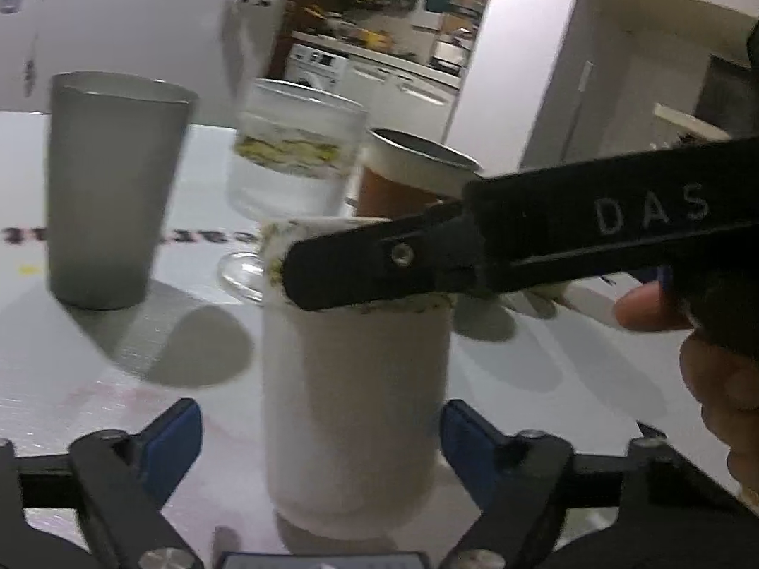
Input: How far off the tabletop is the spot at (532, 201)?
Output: 0.138 metres
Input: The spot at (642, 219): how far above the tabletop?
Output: 0.143 metres
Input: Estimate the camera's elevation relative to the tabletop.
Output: 0.152 metres
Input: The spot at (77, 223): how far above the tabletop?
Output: 0.048 metres
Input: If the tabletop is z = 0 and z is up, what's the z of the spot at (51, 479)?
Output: 0.070 metres
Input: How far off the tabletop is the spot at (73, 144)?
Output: 0.087 metres
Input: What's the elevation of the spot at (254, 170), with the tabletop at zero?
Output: 0.076 metres
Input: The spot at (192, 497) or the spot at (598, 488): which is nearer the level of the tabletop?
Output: the spot at (192, 497)
